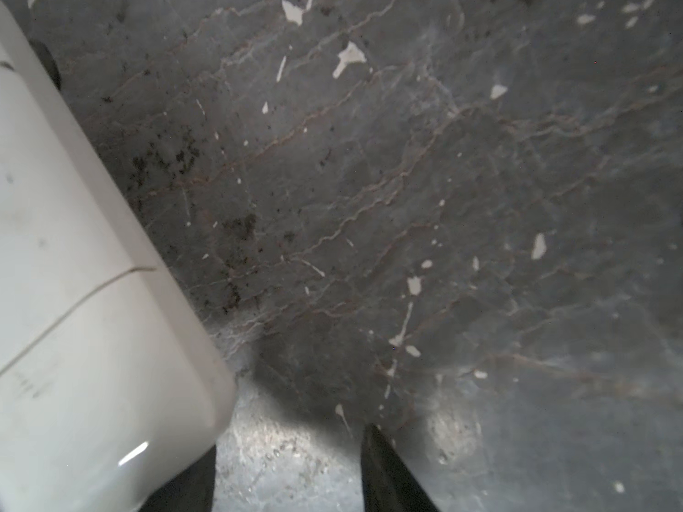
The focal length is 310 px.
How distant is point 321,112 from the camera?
10.5cm

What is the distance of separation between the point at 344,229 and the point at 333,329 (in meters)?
0.033

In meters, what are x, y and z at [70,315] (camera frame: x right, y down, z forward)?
(-0.059, 0.012, 0.058)

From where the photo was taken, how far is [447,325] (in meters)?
0.106

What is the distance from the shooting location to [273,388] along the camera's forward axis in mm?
110

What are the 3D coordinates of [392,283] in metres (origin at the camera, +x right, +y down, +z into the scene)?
(0.016, 0.009, 0.106)

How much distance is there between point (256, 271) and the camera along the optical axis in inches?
4.26

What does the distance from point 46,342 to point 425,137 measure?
4.52 inches

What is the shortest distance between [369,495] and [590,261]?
90mm

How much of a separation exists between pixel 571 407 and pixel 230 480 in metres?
0.118

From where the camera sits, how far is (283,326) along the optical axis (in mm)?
109

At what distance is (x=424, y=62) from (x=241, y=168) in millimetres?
67

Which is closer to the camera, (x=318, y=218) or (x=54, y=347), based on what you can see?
(x=54, y=347)

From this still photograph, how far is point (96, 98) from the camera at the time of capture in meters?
0.108

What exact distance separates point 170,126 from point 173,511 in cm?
11.2

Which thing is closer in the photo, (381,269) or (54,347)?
(54,347)

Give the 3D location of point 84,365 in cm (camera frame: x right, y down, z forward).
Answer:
(-5.5, 2.2, 5.7)

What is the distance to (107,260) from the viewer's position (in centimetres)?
6.1

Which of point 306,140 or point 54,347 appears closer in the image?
point 54,347

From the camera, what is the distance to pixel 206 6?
105mm

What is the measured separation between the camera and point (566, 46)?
102 mm
